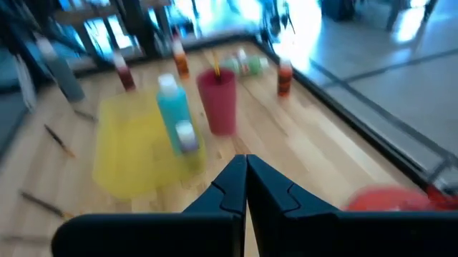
If the camera swivels sideways, in which direction, left or right, is the yellow tray at (144, 153) lost before it is ever centred?
right
If you stood in front of the camera, facing it, which way, left or right, would you turn your head to look straight at the yellow tray at (144, 153)?
right
